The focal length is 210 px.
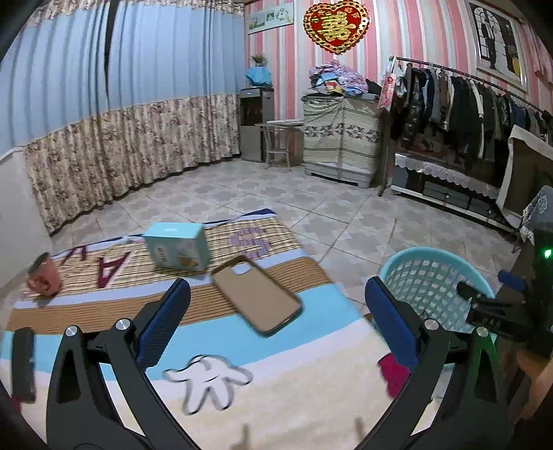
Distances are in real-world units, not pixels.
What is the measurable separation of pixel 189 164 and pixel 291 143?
1348mm

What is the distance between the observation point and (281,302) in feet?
0.928

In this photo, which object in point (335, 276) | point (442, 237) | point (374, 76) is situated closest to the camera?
point (335, 276)

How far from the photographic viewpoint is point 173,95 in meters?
2.007

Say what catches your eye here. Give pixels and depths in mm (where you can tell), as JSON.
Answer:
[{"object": "striped blanket", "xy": [311, 346], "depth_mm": 225}, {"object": "pink mug", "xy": [44, 275]}, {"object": "pale blue box", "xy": [178, 249], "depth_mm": 324}, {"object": "tan phone case", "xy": [258, 294], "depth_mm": 298}]

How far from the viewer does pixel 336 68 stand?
1704 mm

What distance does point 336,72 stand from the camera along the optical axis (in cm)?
170.1

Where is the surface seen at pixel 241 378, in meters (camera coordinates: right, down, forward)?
(-0.038, 0.175, 0.187)

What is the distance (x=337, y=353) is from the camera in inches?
8.39

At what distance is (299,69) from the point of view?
223.3cm

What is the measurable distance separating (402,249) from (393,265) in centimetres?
101.3

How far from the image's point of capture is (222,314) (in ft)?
0.880

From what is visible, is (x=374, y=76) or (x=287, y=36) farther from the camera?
(x=287, y=36)

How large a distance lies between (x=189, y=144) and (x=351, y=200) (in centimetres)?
204.5

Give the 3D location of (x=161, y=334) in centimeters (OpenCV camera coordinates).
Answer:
(-4.7, 4.7, 7.0)

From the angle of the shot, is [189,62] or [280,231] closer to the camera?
[280,231]

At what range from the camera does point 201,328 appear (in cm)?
24.6

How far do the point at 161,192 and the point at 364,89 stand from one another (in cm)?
224.5
